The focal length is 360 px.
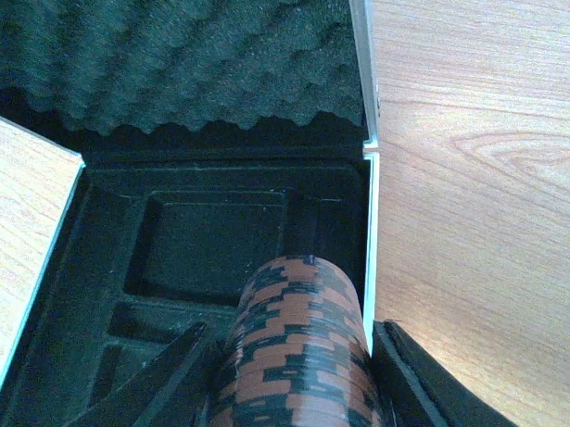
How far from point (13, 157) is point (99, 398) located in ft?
0.807

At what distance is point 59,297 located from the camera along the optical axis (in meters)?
0.230

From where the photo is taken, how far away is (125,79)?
0.185 meters

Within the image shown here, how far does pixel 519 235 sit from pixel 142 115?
0.227m

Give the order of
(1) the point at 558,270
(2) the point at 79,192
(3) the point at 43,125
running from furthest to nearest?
(2) the point at 79,192
(3) the point at 43,125
(1) the point at 558,270

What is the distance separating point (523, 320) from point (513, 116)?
124mm

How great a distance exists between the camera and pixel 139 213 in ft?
0.799

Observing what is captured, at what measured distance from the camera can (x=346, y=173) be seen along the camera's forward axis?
0.199 metres

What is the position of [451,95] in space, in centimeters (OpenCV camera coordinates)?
(11.1, -7.9, 23.9)

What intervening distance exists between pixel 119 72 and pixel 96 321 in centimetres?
14.7

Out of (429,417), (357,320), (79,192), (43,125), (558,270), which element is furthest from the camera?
(79,192)

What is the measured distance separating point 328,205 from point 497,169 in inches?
4.06

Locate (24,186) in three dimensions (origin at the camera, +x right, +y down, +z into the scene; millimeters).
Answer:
(-223, -23, 310)

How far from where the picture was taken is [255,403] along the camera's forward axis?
0.072m

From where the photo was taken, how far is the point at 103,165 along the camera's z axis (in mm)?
246

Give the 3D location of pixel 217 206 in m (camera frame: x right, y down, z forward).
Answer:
(-0.044, -0.005, 0.239)

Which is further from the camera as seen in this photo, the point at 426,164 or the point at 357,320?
the point at 426,164

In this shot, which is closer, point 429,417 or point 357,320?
point 429,417

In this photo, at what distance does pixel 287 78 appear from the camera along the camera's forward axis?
0.168 m

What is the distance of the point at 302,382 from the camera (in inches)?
2.90

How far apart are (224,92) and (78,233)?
14.5 cm

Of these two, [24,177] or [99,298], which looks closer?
[99,298]

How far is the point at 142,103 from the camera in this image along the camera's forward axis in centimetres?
20.6
